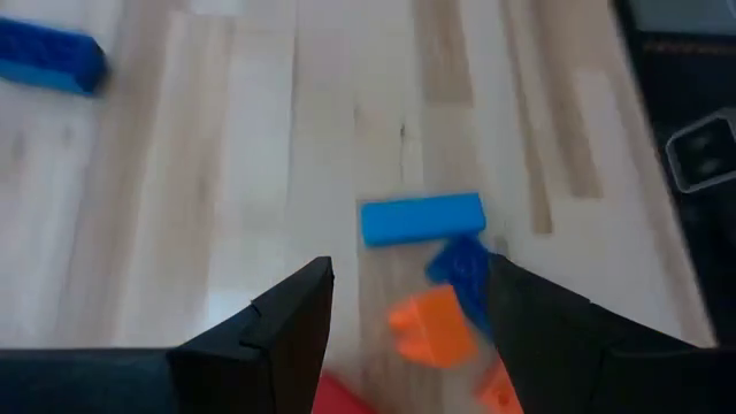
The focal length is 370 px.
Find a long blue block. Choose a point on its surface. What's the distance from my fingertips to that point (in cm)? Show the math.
Where the fingertips would meet: at (405, 275), depth ≈ 11.0 cm
Long blue block: at (409, 220), depth ≈ 22.5 cm
Ahead = object depth - fingertip depth = 22.5 - 11.0 = 11.5 cm
Right of the fingertips ≈ 1.3 cm
Down from the fingertips ≈ -1.3 cm
Total distance = √(ahead² + right² + down²) = √(11.5² + 1.3² + (-1.3)²) = 11.6 cm
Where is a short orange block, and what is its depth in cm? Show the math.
Pixel: (435, 343)
Edges: (415, 296), (444, 367)
Size in pixels = √((444 - 415)² + (367 - 296)²) = 77 px
Actual size ≈ 3.2 cm
Depth = focal length × actual size / size in pixels = 370 × 3.2 / 77 = 15.4 cm
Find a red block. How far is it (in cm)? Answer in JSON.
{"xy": [330, 396], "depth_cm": 17.6}
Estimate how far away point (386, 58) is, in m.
0.279
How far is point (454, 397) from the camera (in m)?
0.211
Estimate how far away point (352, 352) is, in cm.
21.1
